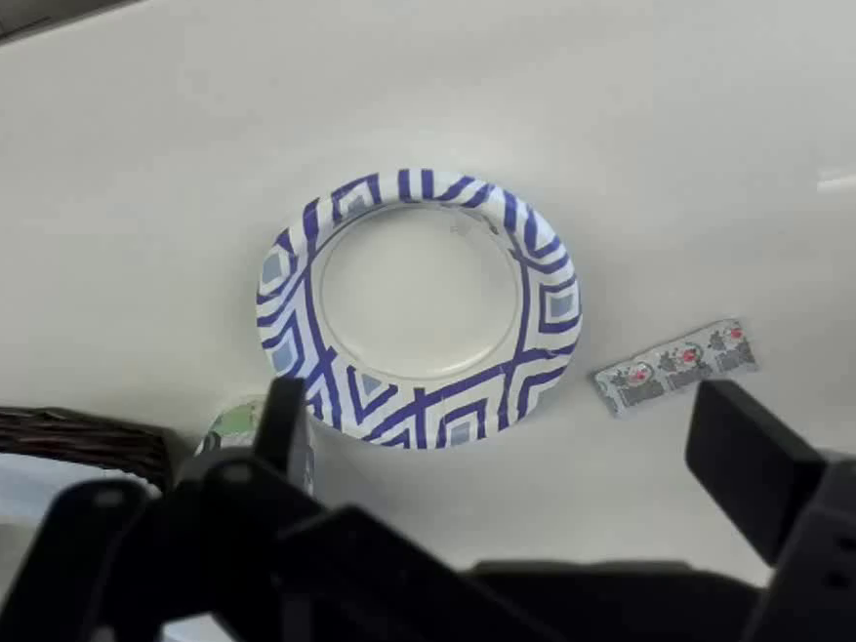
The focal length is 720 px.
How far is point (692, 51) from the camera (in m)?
0.293
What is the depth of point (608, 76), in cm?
30.1
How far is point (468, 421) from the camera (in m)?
0.361
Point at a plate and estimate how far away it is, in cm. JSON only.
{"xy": [419, 298], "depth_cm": 36.0}
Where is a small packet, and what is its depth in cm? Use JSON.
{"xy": [710, 353], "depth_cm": 36.0}
